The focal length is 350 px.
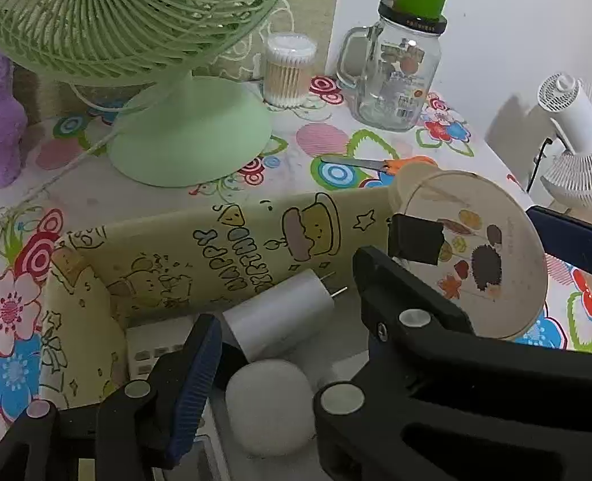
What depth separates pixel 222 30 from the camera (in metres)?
0.181

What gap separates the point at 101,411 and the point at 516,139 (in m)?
0.961

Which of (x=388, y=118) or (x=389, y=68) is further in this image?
(x=388, y=118)

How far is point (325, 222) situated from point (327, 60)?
1.120ft

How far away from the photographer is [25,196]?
0.270 m

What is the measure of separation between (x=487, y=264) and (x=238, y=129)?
0.269 meters

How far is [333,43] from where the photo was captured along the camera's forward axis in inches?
16.28

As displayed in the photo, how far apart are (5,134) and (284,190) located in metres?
0.294

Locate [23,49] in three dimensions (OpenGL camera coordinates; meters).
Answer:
(-0.174, 0.121, -0.146)

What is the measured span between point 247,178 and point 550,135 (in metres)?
0.602

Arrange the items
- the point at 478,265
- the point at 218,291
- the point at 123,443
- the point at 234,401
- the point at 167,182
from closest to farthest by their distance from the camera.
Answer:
the point at 123,443 → the point at 478,265 → the point at 234,401 → the point at 218,291 → the point at 167,182

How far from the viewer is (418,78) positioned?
317mm

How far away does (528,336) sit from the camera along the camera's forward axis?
0.788 ft

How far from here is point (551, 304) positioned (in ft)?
0.857

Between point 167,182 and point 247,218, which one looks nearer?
point 247,218

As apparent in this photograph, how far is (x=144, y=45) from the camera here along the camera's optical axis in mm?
160

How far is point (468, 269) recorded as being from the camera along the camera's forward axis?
0.381 feet

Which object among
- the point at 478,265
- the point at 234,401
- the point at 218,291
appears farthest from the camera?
the point at 218,291

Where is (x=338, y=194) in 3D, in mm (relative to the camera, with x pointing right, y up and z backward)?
(21, 23, -174)

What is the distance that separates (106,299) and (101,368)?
0.039 meters

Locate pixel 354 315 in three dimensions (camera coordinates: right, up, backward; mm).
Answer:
(40, -51, -231)

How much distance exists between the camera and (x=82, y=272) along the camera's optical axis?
14.8 cm

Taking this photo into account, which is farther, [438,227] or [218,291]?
[218,291]
